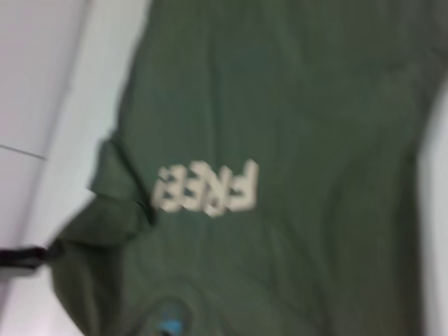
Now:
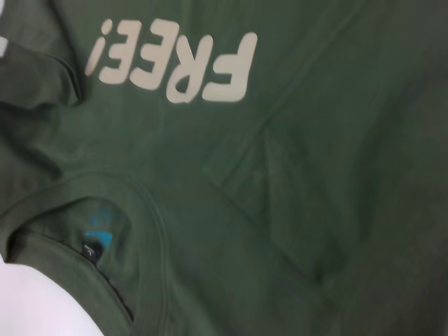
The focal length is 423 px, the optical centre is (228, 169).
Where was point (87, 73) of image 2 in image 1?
[154, 206]
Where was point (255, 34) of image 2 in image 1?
[252, 160]
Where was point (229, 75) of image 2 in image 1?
[243, 191]
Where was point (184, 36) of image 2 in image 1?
[211, 170]
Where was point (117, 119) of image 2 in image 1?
[176, 235]
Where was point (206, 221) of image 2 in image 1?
[242, 298]
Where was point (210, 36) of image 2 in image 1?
[226, 166]
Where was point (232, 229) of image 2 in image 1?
[259, 301]
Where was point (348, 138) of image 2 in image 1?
[318, 221]
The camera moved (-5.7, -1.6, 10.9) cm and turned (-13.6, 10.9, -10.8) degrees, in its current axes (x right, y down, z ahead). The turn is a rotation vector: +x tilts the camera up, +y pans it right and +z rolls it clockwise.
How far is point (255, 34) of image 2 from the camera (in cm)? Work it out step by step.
Match in image 1: (252, 160)
Lens distortion: small
With the camera's turn undone = (252, 160) rotated by (13.6, -10.9, 10.8) degrees = (182, 54)
Shift in x = 182 - 255 = -73 px
Pixels from centre = 182 - 228 = -46 px
Depth = (focal length * move right - pixels from centre * move ahead) / shift = (423 * (-5.7) - (-46) * 10.9) / (-73) = (-2411.1 - (-501.4)) / (-73) = -1909.7 / (-73) = 26.2 cm
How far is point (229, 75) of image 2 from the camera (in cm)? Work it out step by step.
Match in image 1: (243, 191)
Lens distortion: small
With the camera's turn undone = (243, 191) rotated by (13.6, -10.9, 10.8) degrees = (167, 84)
Shift in x = 167 - 229 = -62 px
Pixels from centre = 167 - 228 = -61 px
Depth = (focal length * move right - pixels from centre * move ahead) / shift = (423 * (-5.7) - (-61) * 10.9) / (-62) = (-2411.1 - (-664.9)) / (-62) = -1746.2 / (-62) = 28.2 cm
